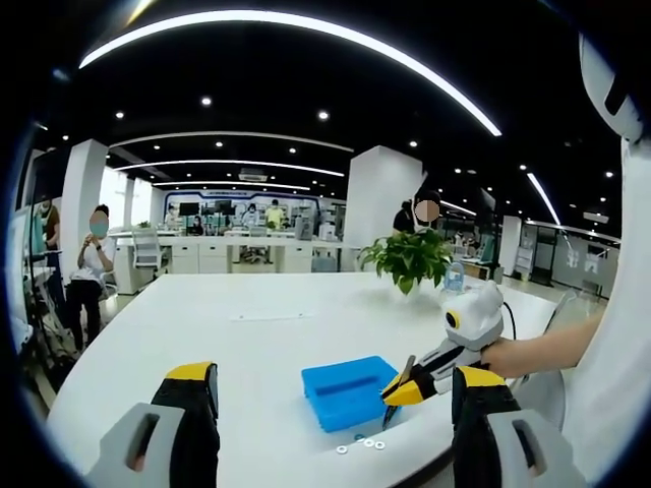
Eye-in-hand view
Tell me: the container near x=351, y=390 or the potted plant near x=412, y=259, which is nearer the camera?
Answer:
the container
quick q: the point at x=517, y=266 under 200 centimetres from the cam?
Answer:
no
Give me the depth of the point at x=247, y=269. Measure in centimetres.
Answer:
412.8 centimetres
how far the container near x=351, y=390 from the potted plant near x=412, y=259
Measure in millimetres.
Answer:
552 millimetres
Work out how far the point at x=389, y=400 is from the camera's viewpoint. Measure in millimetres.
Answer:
225 millimetres
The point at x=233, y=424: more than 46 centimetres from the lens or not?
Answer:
no
